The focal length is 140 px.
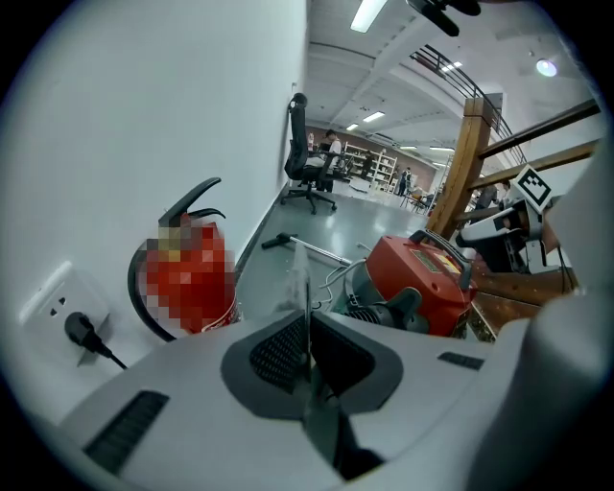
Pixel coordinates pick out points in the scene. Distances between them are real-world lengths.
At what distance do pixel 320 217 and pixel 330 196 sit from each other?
105.9cm

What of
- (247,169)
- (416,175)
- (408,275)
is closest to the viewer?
(408,275)

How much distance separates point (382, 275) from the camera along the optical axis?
0.704 ft

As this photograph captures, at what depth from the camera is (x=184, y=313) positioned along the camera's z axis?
0.543 ft

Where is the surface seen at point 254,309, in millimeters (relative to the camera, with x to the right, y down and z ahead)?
(-201, 261, 514)

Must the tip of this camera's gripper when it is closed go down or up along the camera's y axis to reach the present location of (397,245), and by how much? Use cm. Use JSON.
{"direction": "up", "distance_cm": 4.7}

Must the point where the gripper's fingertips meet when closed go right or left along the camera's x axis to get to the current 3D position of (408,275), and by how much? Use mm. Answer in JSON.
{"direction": "right", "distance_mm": 133}

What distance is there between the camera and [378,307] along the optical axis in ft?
0.543

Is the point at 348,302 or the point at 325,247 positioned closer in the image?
the point at 348,302

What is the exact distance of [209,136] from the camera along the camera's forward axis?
27.3cm

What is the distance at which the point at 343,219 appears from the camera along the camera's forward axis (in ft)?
4.987

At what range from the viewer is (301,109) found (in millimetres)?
1012

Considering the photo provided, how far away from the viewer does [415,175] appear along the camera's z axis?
461.8cm

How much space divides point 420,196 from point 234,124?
18.378ft

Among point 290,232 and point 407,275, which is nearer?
point 407,275

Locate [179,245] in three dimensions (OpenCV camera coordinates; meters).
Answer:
(-0.161, 0.005, 0.149)

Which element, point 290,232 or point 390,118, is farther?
point 390,118

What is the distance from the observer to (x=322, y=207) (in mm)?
1715

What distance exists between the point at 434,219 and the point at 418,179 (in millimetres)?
5749

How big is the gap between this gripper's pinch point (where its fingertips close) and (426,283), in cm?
15.1

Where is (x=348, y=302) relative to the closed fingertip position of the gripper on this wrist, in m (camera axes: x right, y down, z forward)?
(0.069, 0.056, 0.136)

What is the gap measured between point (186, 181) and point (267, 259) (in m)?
0.574

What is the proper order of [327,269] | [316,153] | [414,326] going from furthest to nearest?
1. [316,153]
2. [327,269]
3. [414,326]

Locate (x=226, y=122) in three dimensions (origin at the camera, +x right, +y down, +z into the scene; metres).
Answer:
(-0.237, -0.358, 0.322)

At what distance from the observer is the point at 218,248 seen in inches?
7.79

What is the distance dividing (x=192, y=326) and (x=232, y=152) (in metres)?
0.508

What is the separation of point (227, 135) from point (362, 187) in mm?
5606
